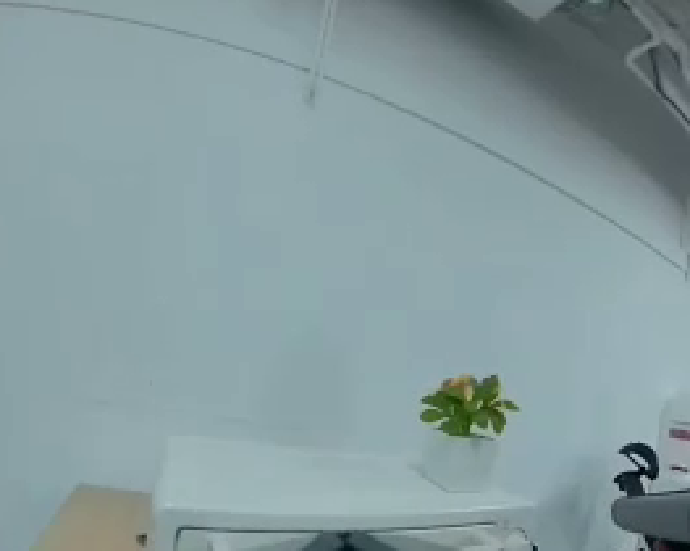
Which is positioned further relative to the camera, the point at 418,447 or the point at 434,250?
the point at 434,250

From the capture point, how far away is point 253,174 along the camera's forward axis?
46.88 inches

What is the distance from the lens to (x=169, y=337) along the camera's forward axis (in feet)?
3.306

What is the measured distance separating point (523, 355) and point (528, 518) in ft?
3.890

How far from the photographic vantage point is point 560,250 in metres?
1.652

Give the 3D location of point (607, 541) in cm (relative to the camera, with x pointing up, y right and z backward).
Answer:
(-131.6, 138.4, -154.0)

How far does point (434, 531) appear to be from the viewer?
333 mm

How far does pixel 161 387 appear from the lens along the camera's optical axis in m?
0.973

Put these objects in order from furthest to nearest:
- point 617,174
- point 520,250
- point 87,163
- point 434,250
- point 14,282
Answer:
point 617,174, point 520,250, point 434,250, point 87,163, point 14,282

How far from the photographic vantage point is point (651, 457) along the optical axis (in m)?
1.311

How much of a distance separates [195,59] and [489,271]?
125.8cm

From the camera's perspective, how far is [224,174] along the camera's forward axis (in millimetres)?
1157

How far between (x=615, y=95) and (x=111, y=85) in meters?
2.619

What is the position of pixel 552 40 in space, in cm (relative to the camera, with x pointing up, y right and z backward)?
(132.3, 112.3, -195.6)

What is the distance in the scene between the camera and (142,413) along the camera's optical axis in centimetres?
94.1

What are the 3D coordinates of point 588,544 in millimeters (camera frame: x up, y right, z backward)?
(-1268, 1223, -1486)

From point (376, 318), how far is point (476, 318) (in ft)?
1.339

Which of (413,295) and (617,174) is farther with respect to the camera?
(617,174)

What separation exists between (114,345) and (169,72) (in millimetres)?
855

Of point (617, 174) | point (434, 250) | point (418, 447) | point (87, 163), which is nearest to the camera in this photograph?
point (87, 163)

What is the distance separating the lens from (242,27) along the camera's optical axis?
4.196 ft

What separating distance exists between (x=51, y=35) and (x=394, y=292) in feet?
4.613

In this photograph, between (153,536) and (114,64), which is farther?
(114,64)
